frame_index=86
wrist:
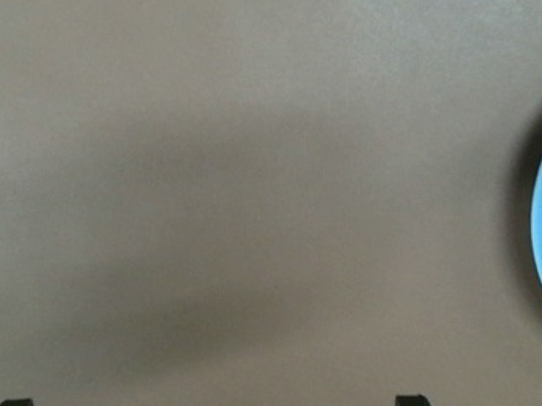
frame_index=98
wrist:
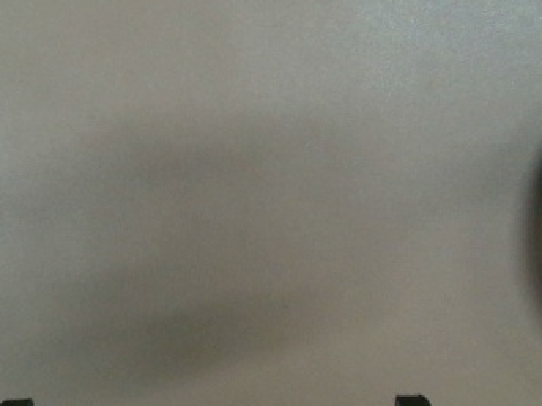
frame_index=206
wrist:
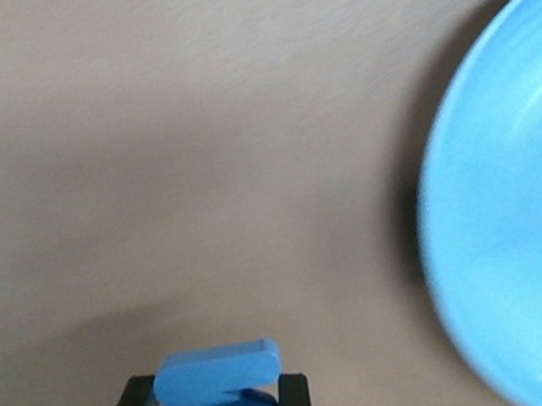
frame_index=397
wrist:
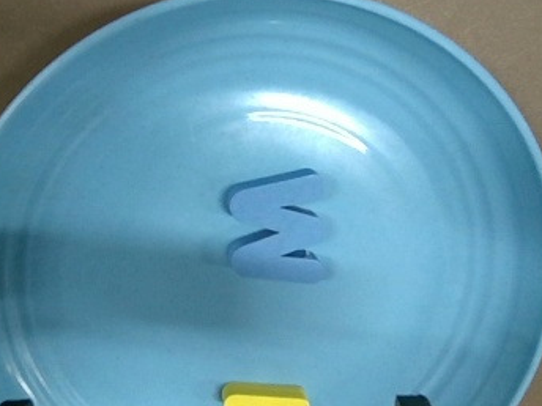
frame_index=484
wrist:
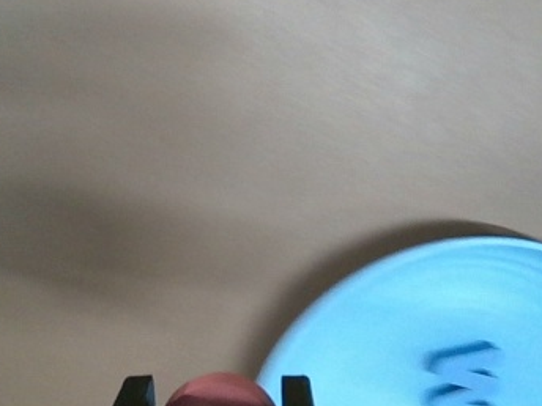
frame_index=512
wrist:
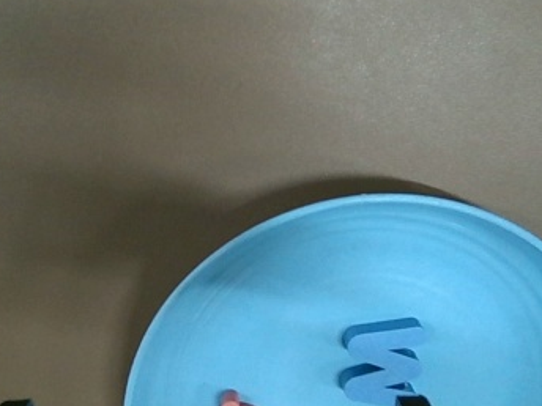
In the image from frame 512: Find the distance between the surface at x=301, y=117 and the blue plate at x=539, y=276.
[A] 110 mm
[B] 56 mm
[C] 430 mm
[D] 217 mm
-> [A] 110 mm
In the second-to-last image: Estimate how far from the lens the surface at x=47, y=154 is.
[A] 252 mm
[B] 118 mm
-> [A] 252 mm
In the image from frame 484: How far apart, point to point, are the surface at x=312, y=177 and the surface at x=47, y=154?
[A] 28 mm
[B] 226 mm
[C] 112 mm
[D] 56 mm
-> [C] 112 mm
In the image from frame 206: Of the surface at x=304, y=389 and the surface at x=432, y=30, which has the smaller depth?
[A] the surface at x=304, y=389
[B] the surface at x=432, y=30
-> [A] the surface at x=304, y=389
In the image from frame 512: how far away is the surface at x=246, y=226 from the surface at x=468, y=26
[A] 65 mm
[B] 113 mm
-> [B] 113 mm
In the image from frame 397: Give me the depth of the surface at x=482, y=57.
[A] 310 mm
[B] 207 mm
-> [B] 207 mm
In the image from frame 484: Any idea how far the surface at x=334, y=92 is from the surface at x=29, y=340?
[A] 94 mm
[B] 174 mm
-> [B] 174 mm
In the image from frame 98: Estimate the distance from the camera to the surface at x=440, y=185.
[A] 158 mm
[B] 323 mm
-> [B] 323 mm
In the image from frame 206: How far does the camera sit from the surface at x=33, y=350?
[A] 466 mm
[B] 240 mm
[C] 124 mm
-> [B] 240 mm
